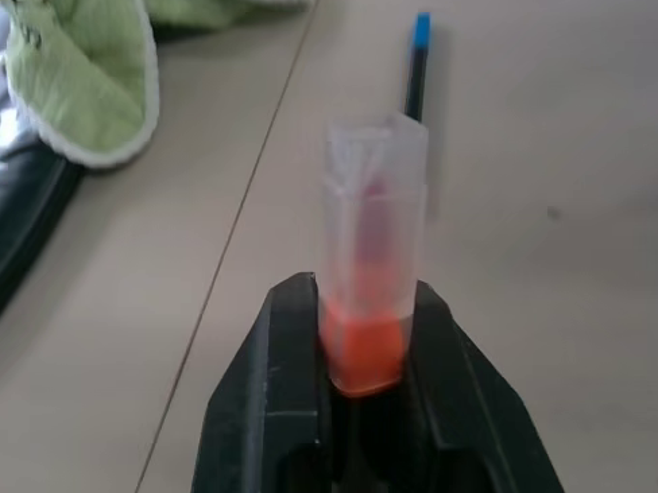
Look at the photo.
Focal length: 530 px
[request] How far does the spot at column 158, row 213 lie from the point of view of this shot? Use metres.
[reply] Approximately 0.29 m.
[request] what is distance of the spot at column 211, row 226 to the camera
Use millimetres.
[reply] Approximately 282 mm.
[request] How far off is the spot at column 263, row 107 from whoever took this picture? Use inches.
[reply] Approximately 13 in.
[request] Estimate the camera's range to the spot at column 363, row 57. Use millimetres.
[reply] Approximately 326 mm.
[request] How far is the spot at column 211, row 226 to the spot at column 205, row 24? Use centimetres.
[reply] Approximately 17 cm.
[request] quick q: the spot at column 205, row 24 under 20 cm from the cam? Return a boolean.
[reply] False
